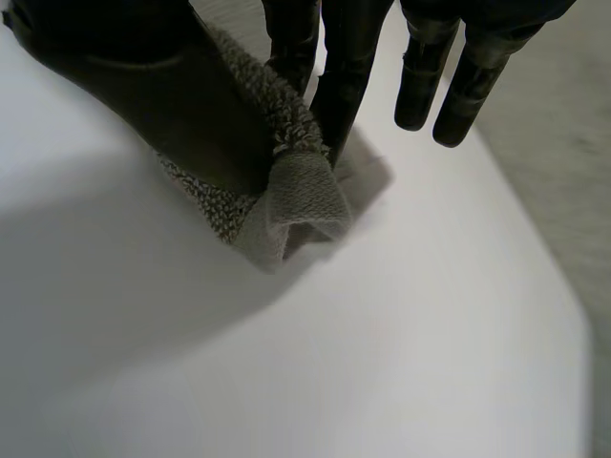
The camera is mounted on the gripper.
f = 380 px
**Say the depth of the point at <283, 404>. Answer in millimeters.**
approx. 228 mm

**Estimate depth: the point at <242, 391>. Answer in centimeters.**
approx. 21 cm

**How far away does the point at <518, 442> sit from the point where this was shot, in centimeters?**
approx. 36 cm

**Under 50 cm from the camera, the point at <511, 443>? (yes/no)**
yes

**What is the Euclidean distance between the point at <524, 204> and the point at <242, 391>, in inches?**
approx. 21 in

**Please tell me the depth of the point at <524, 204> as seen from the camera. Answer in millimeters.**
approx. 577 mm

